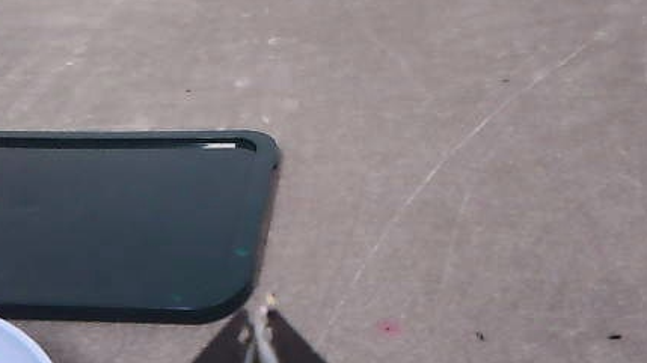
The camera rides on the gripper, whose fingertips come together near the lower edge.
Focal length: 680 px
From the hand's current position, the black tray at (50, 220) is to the left.
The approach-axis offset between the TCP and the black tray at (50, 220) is 0.23 metres.
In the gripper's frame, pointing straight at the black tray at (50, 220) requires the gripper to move down.
